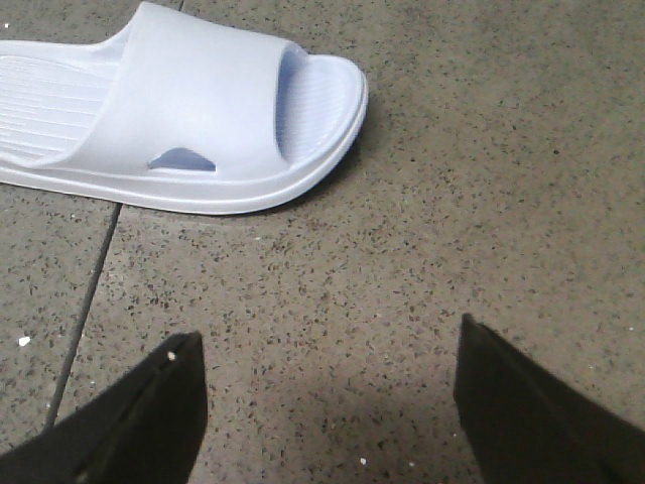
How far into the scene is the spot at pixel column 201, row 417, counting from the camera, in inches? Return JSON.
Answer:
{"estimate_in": 4.4}
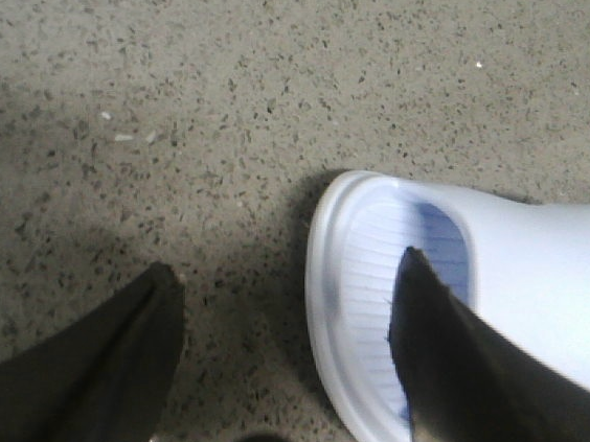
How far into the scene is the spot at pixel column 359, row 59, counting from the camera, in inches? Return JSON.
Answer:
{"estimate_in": 8.1}
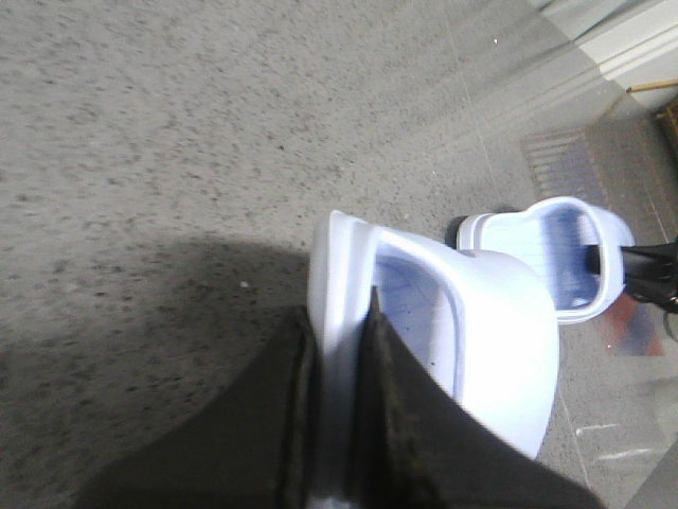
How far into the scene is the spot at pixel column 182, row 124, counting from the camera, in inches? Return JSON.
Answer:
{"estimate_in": 9.1}
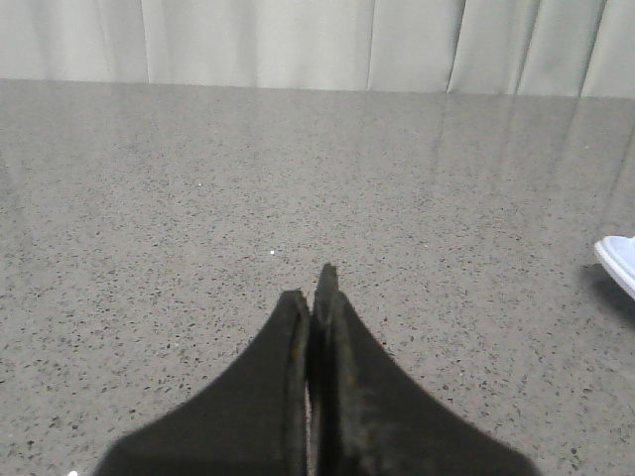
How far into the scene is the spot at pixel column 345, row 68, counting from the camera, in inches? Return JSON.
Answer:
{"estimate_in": 27.6}
